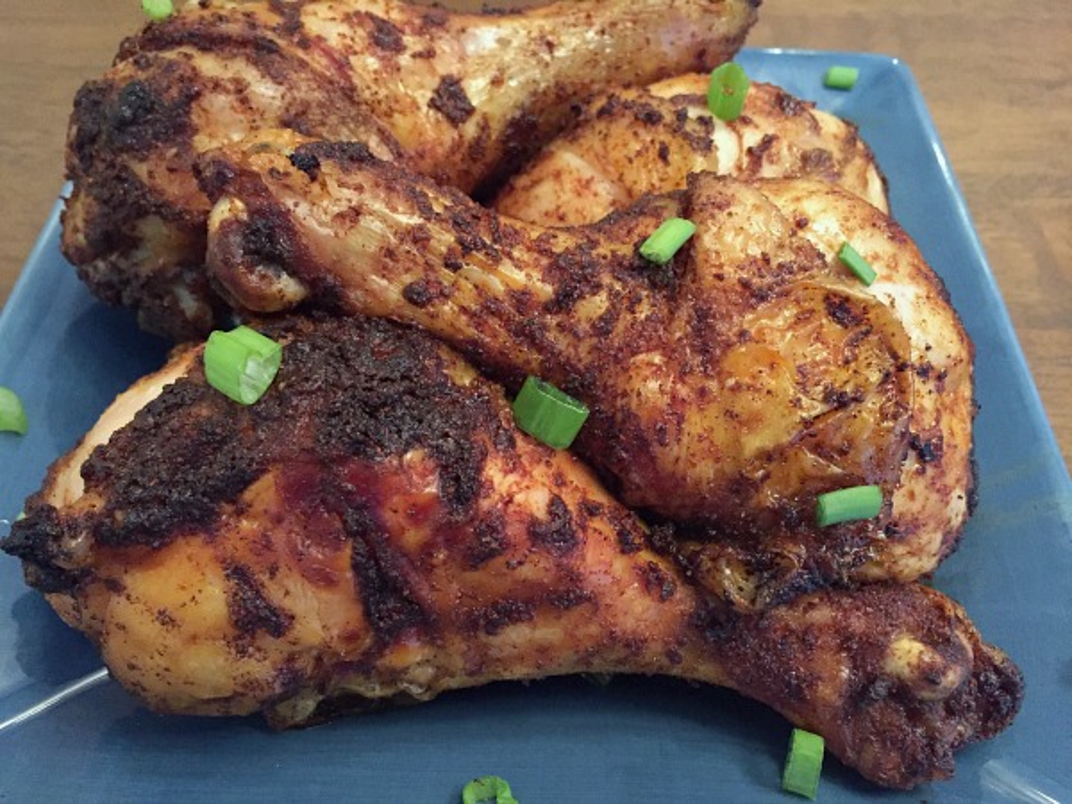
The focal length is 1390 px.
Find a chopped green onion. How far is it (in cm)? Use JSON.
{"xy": [242, 363], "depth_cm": 19.2}
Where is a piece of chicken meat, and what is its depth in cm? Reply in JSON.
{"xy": [658, 347], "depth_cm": 20.2}
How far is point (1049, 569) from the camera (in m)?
0.234
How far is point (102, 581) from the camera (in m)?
0.195
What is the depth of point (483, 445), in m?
0.197
